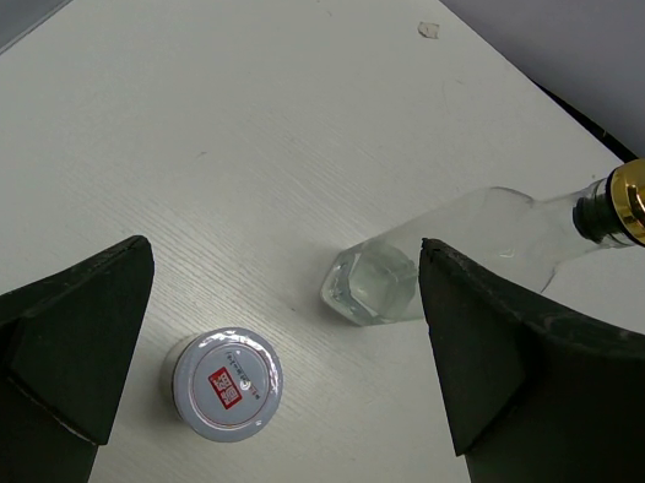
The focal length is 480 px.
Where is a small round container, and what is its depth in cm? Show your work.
Position in the image: (221, 373)
Edges: (206, 332), (244, 438)
Apparent size = sqrt((244 - 206)**2 + (438 - 332)**2) = 113 px
Physical size ~ 6.1 cm
Depth = focal length * physical size / apparent size = 480 * 6.1 / 113 = 25.9 cm
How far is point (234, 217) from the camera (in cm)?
39.7
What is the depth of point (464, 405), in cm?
10.8
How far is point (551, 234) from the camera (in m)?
0.22
